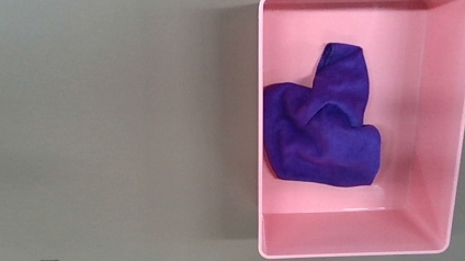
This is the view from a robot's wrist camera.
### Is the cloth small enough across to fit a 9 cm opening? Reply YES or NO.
NO

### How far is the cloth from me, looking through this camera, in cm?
about 55.3 cm

